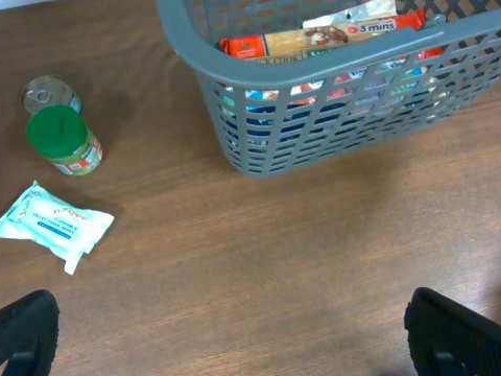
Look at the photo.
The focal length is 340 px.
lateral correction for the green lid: left
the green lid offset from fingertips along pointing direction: 33.2 cm
